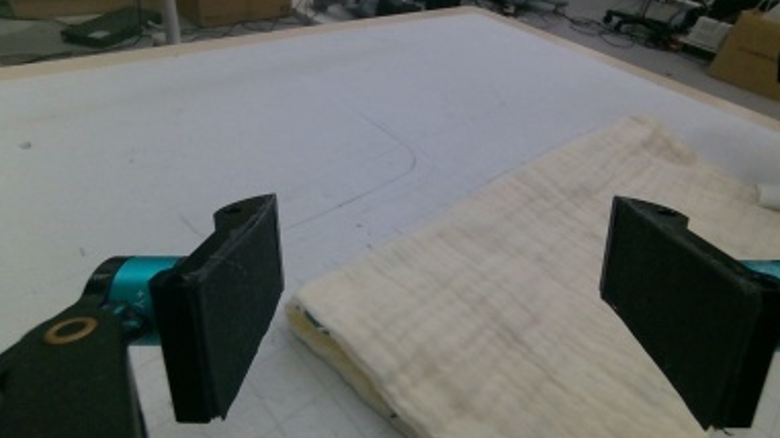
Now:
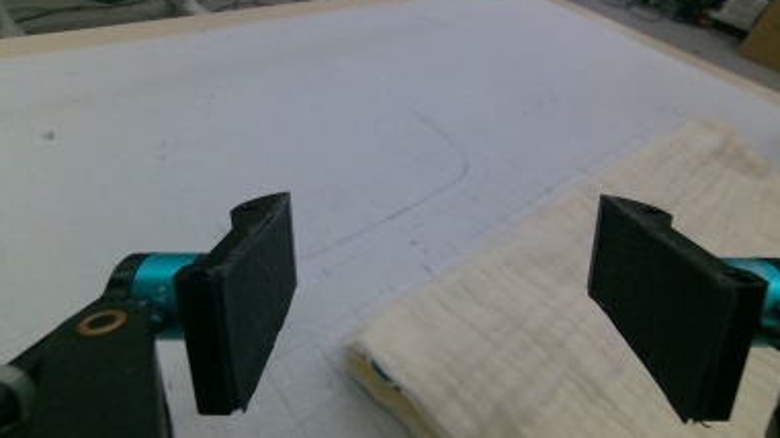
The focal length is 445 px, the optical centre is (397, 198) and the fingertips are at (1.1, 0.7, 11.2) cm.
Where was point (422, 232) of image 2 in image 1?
[368, 217]
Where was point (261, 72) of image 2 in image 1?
[228, 90]
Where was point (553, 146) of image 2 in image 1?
[495, 143]
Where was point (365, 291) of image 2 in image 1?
[311, 265]
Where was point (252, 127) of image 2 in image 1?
[217, 135]
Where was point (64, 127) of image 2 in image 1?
[40, 138]
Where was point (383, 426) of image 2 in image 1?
[319, 373]
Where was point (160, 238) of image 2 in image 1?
[127, 228]
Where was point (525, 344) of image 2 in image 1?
[449, 300]
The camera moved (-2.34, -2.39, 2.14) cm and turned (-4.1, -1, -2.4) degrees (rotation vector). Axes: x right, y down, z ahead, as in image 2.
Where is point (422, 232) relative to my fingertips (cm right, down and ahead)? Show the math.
Same point in image 1: (368, 217)
Lens distortion: small
Without the rotation = (368, 217) rotated by (4.1, 1, 2.4) degrees = (376, 184)
Shift in y = 184 - 232 = -48 px
Pixels from centre = 184 - 198 = -14 px
Depth = (focal length * move down - pixels from centre * move ahead) / shift = (445 * (-2.39) - (-14) * 2.14) / (-48) = (-1063.55 - (-29.96)) / (-48) = -1033.59 / (-48) = 21.5 cm
Right of the camera = (x - centre x) * depth / focal length = (422 - 397) * 21.5 / 445 = 1.2 cm
Down from the camera = (y - centre y) * depth / focal length = (232 - 198) * 21.5 / 445 = 1.6 cm
Offset = (right, down, depth) - fingertips = (1.2, 1.6, 21.5) - (1.1, 0.7, 11.2) = (0.1, 0.9, 10.3) cm
Between the fingers? no
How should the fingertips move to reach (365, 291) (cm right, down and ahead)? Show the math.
Same point in image 1: (311, 265)
Lens distortion: small
Without the rotation = (311, 265) rotated by (4.1, 1, 2.4) degrees = (318, 229)
Shift in y = 229 - 291 = -62 px
Pixels from centre = 229 - 198 = 31 px
Depth = (focal length * move down - pixels from centre * move ahead) / shift = (445 * (-2.39) - 31 * 2.14) / (-62) = (-1063.55 - 66.34) / (-62) = -1129.89 / (-62) = 18.2 cm
Right of the camera = (x - centre x) * depth / focal length = (365 - 397) * 18.2 / 445 = -1.3 cm
Down from the camera = (y - centre y) * depth / focal length = (291 - 198) * 18.2 / 445 = 3.8 cm
Offset = (right, down, depth) - fingertips = (-1.3, 3.8, 18.2) - (1.1, 0.7, 11.2) = (-2.4, 3.1, 7.0) cm
Between the fingers? no
